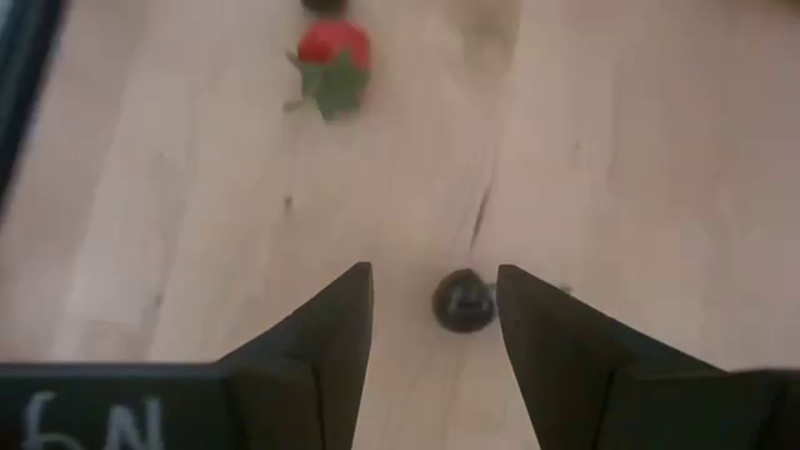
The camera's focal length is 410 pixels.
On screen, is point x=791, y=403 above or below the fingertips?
Point x=791, y=403 appears below the fingertips in the picture.
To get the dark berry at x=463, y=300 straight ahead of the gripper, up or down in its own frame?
The gripper should go down.
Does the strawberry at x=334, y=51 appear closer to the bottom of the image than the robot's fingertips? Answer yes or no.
No.
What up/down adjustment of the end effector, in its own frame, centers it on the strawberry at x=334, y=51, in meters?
Move 0.064 meters up.
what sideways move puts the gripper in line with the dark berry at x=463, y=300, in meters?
Approximately 0.014 meters to the right.
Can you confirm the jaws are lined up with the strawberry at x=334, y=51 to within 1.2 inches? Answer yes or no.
No.
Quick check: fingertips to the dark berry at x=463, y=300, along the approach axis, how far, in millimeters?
Roughly 38 millimeters.
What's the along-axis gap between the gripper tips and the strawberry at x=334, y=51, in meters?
0.091 meters along the approach axis.
